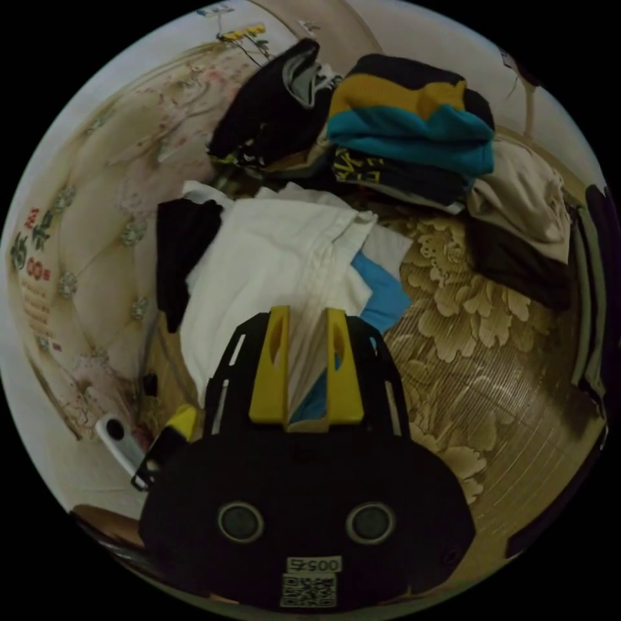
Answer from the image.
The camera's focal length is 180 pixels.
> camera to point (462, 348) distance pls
211 millimeters.
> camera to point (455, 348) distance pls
218 millimeters.
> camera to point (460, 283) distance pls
231 millimeters.
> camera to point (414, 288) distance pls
268 millimeters.
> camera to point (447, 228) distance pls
254 millimeters.
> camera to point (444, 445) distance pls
185 millimeters.
